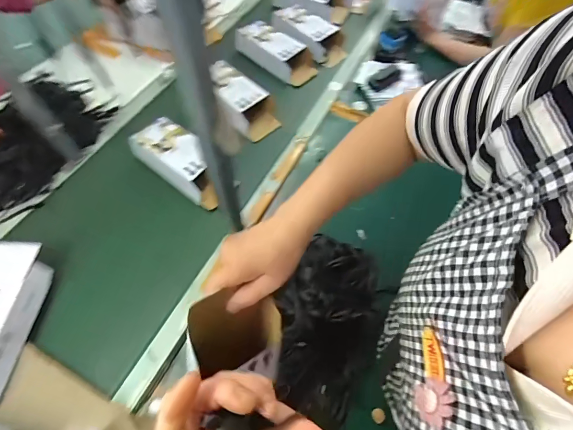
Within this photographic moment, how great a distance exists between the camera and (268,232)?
0.314 metres

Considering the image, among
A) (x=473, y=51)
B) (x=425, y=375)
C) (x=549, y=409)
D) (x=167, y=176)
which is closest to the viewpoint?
(x=549, y=409)

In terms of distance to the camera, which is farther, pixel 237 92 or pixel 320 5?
pixel 320 5

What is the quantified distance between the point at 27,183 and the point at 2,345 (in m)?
0.416

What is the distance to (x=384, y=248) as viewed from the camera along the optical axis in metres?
0.695

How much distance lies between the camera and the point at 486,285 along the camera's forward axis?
8.17 inches

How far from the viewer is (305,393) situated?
0.536m

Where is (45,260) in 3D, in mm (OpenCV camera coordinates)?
(-545, 103, 712)

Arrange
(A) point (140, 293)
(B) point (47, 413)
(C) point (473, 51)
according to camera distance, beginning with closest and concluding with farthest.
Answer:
(B) point (47, 413)
(A) point (140, 293)
(C) point (473, 51)

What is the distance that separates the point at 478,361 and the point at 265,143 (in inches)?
28.23

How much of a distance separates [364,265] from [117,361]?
61.7cm

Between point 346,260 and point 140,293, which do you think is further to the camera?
point 140,293

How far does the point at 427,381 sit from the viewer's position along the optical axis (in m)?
0.245

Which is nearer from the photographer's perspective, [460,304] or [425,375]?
[460,304]

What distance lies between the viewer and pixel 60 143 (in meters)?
0.700

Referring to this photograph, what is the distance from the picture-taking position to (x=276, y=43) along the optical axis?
3.100ft

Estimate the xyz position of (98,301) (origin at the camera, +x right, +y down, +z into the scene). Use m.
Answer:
(-0.457, 0.210, 0.764)

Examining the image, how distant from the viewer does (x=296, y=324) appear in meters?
0.559

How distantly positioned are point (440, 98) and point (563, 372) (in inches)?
9.44

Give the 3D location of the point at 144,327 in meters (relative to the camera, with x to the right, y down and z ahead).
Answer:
(-0.352, 0.279, 0.779)

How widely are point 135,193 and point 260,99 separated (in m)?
0.393

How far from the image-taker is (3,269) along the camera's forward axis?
0.542m

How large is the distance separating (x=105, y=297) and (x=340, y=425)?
60.7 cm
